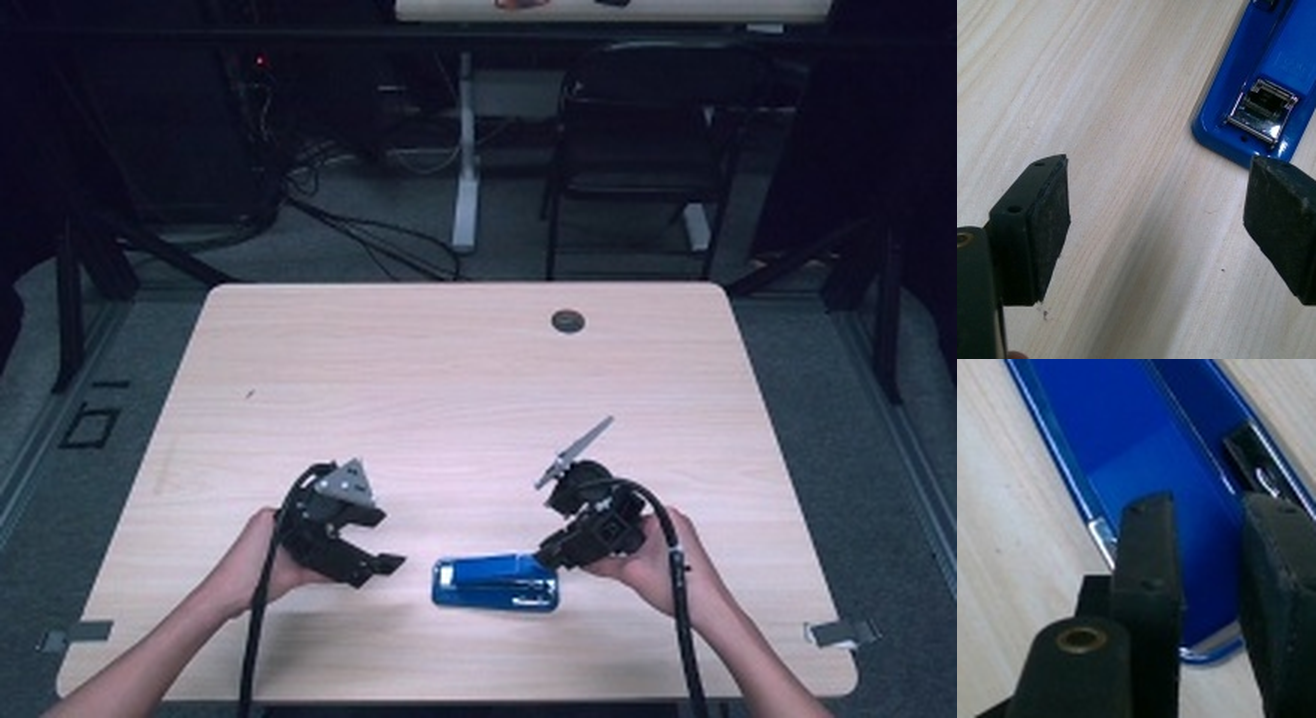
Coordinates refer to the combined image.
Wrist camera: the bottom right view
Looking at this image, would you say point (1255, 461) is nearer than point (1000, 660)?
Yes

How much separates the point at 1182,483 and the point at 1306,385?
1.89 inches

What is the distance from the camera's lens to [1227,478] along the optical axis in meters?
0.160

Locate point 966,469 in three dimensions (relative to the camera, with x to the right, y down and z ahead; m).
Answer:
(-0.054, -0.022, 0.196)

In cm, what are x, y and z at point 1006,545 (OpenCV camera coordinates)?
(-4.0, 0.2, 19.1)

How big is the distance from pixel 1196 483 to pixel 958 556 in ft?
0.274

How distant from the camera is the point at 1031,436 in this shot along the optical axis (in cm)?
19.1

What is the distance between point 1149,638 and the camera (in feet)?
0.252

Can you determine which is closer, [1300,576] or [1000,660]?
[1300,576]

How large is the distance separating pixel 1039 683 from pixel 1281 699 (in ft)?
0.105

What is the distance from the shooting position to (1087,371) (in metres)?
0.172

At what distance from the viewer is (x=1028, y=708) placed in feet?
0.202

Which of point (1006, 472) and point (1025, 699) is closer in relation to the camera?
point (1025, 699)

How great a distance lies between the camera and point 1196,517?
153 mm

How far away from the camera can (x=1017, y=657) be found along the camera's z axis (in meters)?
0.188

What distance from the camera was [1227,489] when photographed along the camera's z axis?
158 mm

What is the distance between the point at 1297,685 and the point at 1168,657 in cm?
1.7
